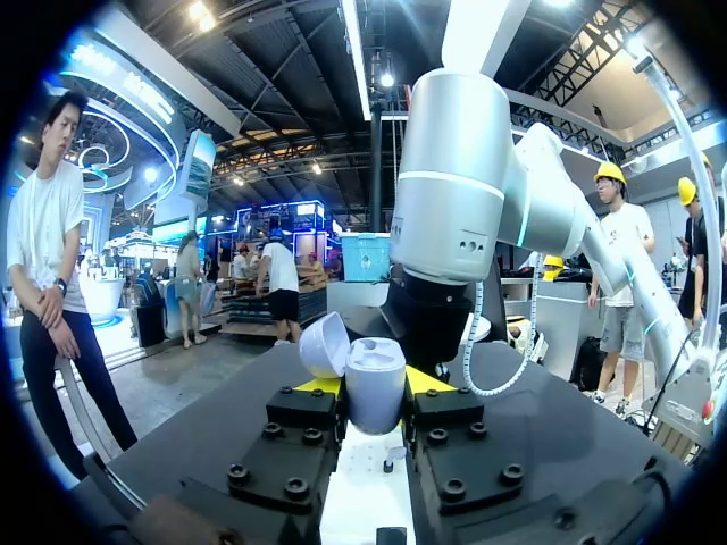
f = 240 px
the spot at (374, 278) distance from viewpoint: 1486mm
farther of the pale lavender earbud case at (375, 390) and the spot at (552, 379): the spot at (552, 379)
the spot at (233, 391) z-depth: 347mm
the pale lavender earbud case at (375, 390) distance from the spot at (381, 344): 22mm
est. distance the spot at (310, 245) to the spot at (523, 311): 4958mm
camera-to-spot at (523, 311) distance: 2097mm
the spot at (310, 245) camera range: 5784mm
